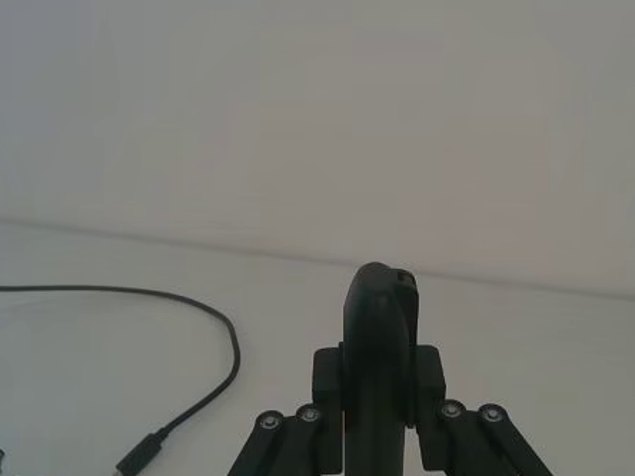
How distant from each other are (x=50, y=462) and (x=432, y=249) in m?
0.370

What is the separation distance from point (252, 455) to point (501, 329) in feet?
1.166

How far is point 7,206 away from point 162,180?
0.208 m

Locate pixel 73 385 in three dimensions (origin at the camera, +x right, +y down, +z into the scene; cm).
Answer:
(-16.1, 9.8, 37.9)

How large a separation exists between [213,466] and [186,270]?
0.262m

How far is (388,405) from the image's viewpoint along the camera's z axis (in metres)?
0.153

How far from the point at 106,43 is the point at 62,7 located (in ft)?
0.163

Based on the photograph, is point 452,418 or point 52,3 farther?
point 52,3

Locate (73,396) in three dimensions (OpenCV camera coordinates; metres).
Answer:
(-0.157, 0.103, 0.367)

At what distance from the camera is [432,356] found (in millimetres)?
159

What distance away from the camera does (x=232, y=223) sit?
60.0 cm

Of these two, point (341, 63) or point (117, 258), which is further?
point (117, 258)

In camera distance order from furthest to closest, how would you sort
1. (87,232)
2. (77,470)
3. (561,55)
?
1. (87,232)
2. (561,55)
3. (77,470)

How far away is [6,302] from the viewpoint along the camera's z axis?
48.3 centimetres

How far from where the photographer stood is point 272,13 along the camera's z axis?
0.493 meters

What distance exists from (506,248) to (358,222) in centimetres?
14.6

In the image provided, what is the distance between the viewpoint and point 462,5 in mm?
451

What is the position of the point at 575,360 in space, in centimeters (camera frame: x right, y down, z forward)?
(19.1, 9.1, 39.9)

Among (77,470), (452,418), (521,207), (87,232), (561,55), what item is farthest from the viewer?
(87,232)

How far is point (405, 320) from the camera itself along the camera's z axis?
0.154 m

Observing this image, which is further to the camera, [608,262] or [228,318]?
[608,262]

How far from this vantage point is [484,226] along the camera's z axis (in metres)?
0.527

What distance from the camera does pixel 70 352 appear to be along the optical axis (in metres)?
0.415
